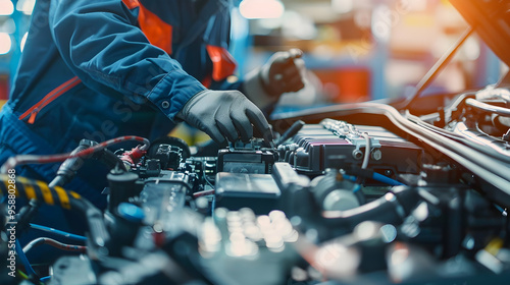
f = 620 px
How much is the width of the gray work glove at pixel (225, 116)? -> 11cm.
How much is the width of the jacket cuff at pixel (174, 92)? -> 9cm.
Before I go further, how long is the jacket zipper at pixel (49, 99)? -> 17cm.
